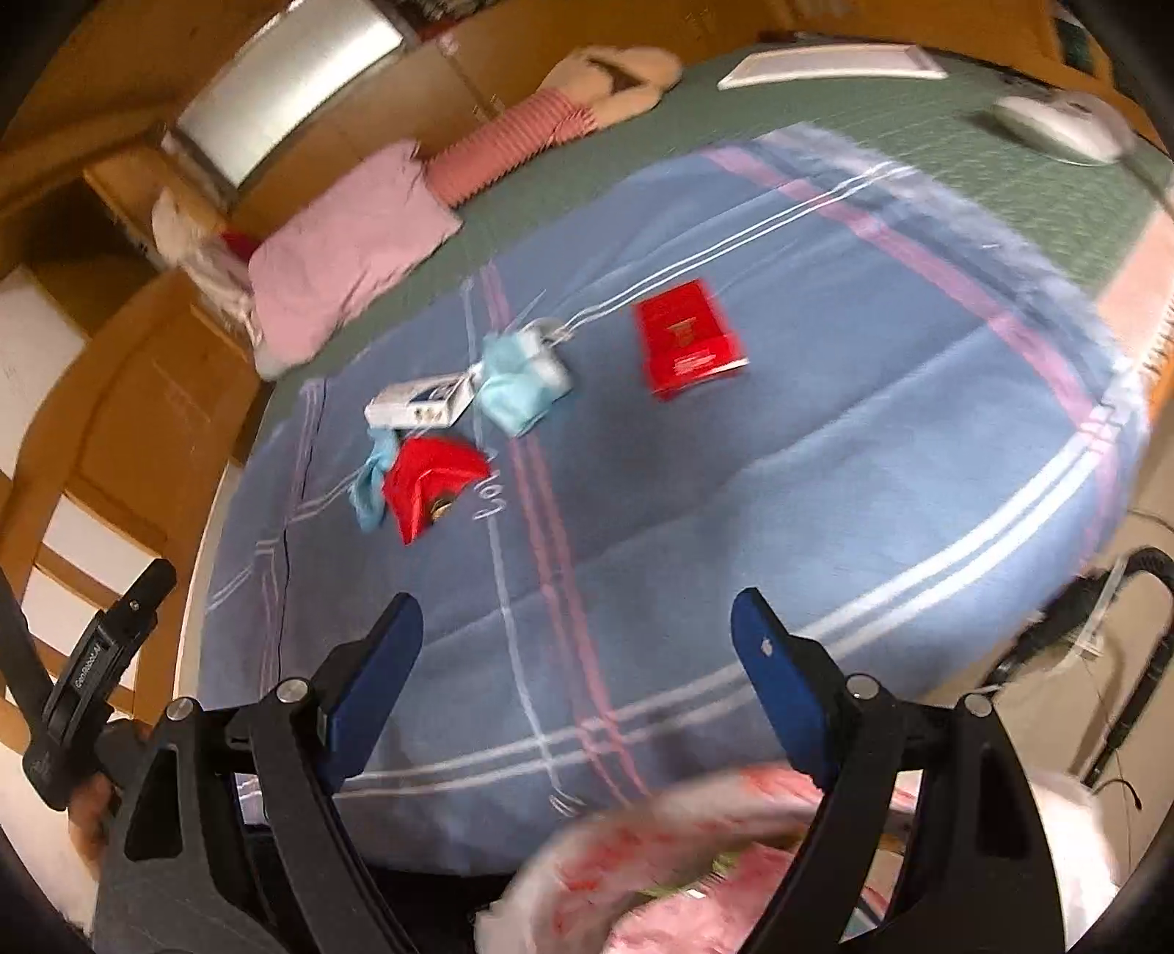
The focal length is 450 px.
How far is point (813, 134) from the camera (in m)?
0.390
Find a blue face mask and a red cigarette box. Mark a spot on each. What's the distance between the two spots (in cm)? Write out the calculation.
Blue face mask: pixel (523, 379), depth ~ 30.7 cm
Red cigarette box: pixel (690, 346), depth ~ 26.6 cm
Difference across the image ~ 10.8 cm
Depth difference = 30.7 - 26.6 = 4.1 cm
Straight-line distance = sqrt(difference across the image**2 + depth difference**2) = sqrt(10.8**2 + 4.1**2) = 11.6 cm
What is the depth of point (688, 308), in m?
0.294
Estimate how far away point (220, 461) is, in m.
0.716
